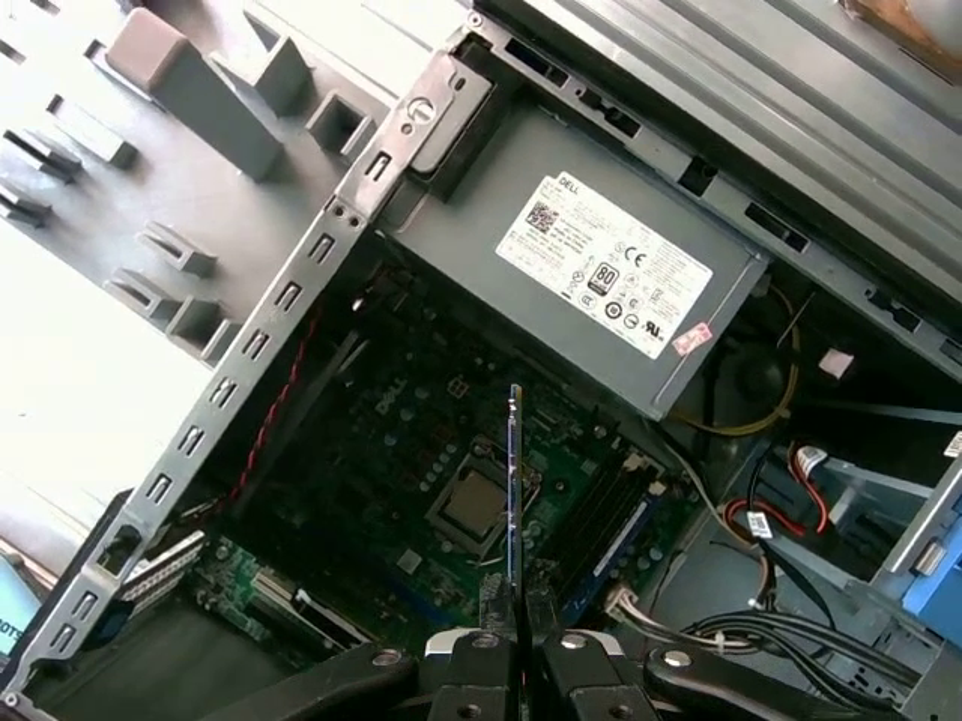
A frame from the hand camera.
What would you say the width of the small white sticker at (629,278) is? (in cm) Approx. 4.2cm.
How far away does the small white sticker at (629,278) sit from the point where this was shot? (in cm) Approx. 23.7cm.
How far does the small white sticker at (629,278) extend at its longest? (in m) Approx. 0.077m.
